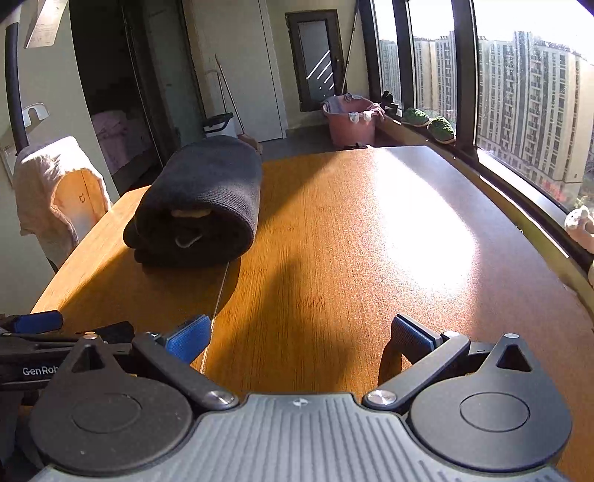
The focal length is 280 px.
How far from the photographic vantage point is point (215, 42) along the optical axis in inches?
68.44

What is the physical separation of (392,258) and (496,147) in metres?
1.217

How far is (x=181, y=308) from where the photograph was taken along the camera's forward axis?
0.193m

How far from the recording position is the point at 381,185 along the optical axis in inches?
12.30

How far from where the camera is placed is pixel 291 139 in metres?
2.292

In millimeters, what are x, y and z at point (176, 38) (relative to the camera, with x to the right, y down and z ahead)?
(-1059, -1779, 1600)

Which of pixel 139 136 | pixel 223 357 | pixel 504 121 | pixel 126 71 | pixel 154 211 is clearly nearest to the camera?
pixel 223 357

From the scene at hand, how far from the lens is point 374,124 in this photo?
6.374 feet

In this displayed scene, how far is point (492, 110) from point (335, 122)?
1.165 meters

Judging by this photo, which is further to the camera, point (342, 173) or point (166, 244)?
point (342, 173)

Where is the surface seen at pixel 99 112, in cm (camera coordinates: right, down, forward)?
(-138.7, -94.6, 131.3)

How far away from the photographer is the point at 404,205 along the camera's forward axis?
0.892 feet

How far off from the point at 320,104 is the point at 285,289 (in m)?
2.544

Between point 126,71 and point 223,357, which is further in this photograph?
point 126,71

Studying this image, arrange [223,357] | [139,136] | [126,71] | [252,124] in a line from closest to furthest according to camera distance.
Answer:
[223,357], [126,71], [139,136], [252,124]

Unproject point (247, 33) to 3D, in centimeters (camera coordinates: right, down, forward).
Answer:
(-47.3, -182.5, 175.0)

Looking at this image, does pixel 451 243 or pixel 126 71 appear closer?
pixel 451 243

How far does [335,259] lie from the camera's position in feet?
0.712

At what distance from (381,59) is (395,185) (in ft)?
7.605

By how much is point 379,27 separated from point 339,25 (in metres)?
0.360

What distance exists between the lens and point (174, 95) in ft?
5.753

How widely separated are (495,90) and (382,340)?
1294 mm

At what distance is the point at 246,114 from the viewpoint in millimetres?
2175
